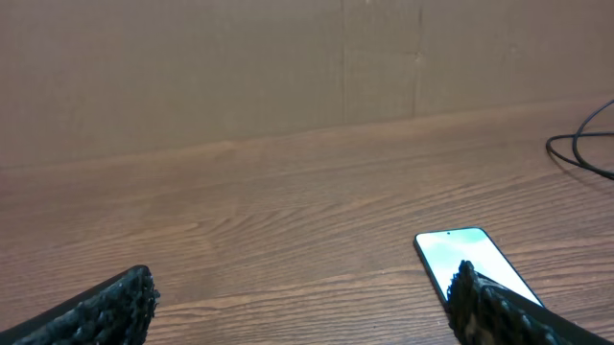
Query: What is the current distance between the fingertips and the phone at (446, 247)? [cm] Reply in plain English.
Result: Looks like 26.4 centimetres.
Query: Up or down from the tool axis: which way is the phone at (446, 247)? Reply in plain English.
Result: Move down.
